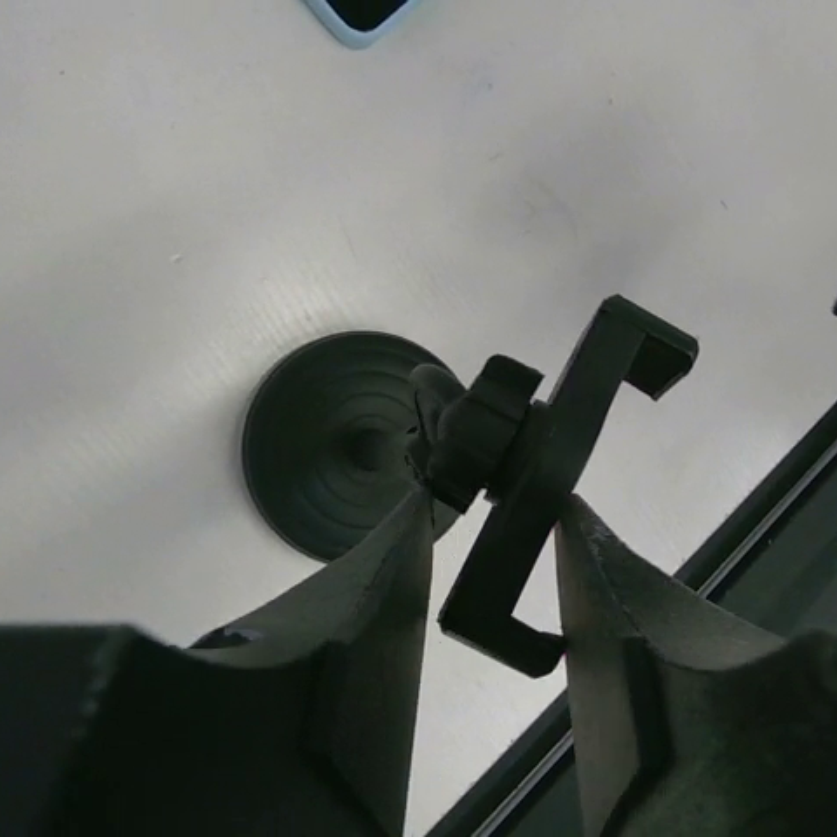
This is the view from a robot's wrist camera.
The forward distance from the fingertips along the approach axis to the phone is 10.7 inches.
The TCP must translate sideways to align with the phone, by 2.4 inches left.
